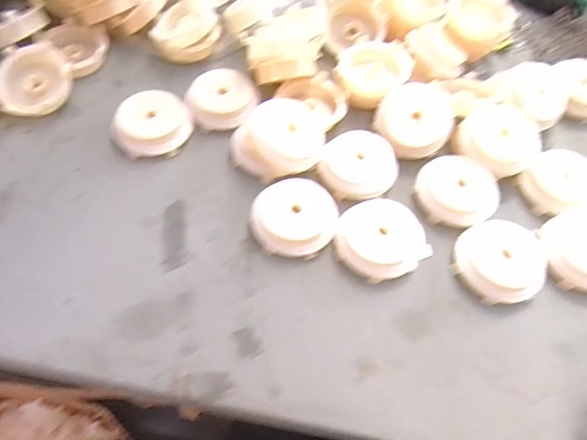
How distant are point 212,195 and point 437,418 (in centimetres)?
20.7

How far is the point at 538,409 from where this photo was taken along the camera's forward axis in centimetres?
26.8

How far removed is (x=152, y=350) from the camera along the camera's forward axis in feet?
0.88

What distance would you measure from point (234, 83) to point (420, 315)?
0.760ft

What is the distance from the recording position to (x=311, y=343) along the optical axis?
0.28 meters

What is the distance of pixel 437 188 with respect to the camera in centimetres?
33.4

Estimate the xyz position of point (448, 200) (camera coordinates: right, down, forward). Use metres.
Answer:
(0.115, -0.014, 0.330)

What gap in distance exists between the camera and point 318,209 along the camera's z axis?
31.2cm

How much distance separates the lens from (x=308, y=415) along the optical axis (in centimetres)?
25.6

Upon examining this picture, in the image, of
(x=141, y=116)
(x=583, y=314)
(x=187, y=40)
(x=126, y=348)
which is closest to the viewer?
(x=126, y=348)

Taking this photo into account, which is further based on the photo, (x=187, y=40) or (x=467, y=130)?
(x=187, y=40)

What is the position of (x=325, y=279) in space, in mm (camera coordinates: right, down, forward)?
(21, 40, 300)

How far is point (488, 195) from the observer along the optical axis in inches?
13.01

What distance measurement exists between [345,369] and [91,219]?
200mm

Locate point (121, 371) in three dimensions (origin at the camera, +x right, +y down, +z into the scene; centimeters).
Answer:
(-10.0, 8.8, 25.8)

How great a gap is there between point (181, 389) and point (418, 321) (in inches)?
6.07

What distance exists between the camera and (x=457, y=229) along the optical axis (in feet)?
1.06

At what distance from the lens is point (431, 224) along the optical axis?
0.33m

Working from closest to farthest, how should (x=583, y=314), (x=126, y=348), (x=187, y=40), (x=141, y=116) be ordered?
(x=126, y=348) < (x=583, y=314) < (x=141, y=116) < (x=187, y=40)

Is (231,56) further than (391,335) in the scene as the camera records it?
Yes

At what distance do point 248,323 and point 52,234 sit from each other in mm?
147

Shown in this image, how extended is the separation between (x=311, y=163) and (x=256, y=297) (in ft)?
0.37

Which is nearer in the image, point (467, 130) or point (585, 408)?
point (585, 408)
